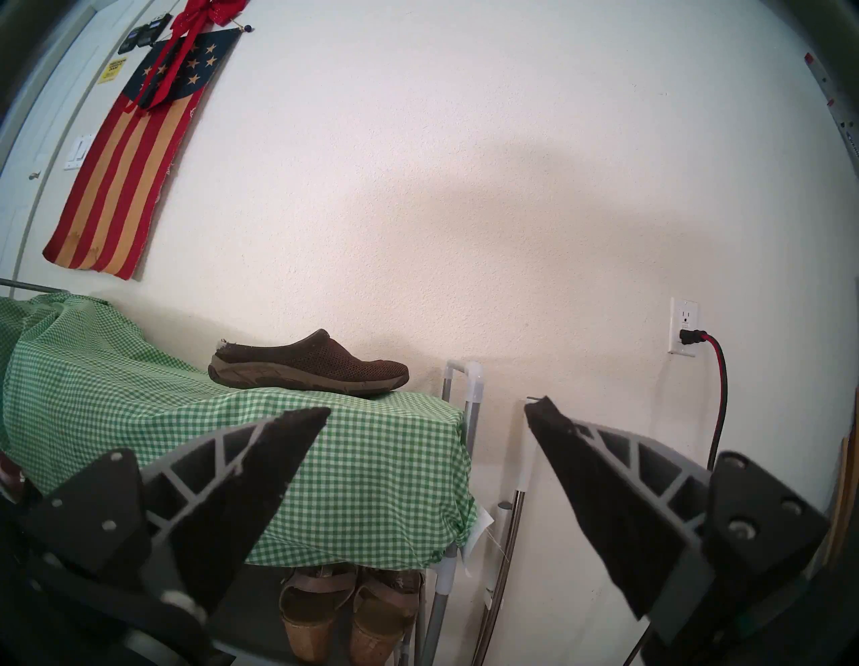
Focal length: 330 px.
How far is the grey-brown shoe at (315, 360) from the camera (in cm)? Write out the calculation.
Real size: about 25.1 cm
Edge pixels: (214, 354), (406, 366)
Size in the image = sqrt((406 - 214)^2 + (366 - 354)^2) = 192 px
Depth = focal length * real size / size in the image = 330 * 25.1 / 192 = 43.1 cm
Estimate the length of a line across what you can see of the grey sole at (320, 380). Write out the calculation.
Real size: about 23.6 cm
Edge pixels: (208, 370), (398, 387)
Size in the image = sqrt((398 - 208)^2 + (387 - 370)^2) = 191 px
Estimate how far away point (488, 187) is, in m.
0.634
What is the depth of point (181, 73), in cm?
67.1
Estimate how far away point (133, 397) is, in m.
0.250
